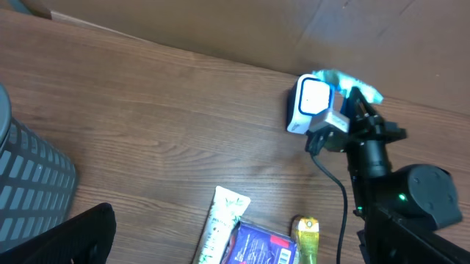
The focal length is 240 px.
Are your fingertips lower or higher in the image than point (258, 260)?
higher
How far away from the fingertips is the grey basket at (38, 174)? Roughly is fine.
approx 368 millimetres
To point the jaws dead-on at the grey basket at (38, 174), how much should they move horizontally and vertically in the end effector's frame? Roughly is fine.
280 millimetres left / 130 millimetres down
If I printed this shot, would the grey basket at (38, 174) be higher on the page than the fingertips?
yes
